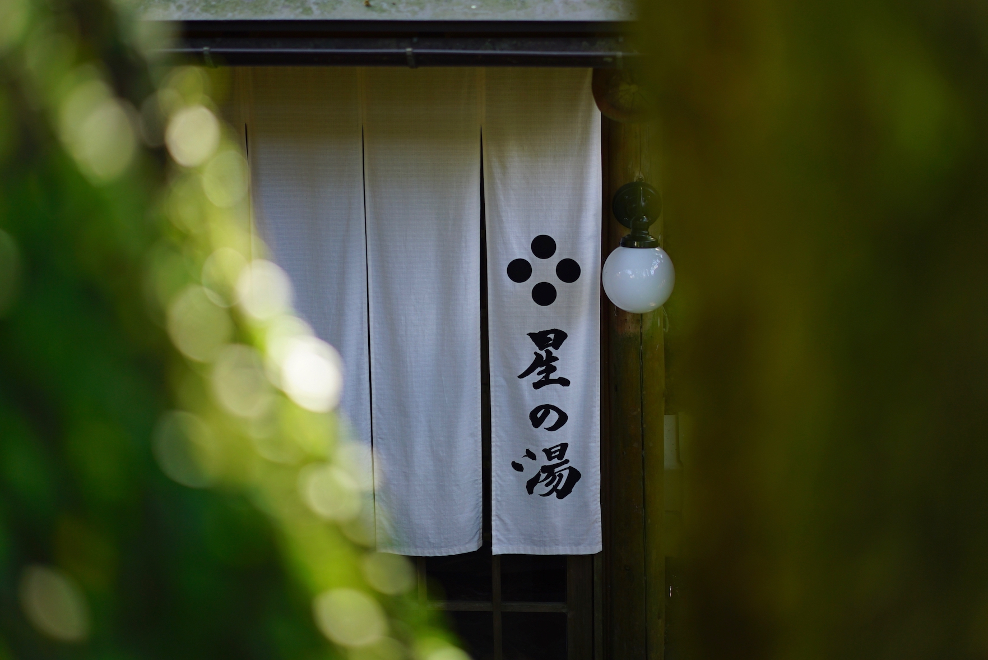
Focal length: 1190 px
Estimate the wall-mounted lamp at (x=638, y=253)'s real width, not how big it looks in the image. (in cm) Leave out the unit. 18.1
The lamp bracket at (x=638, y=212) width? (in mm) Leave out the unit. 142
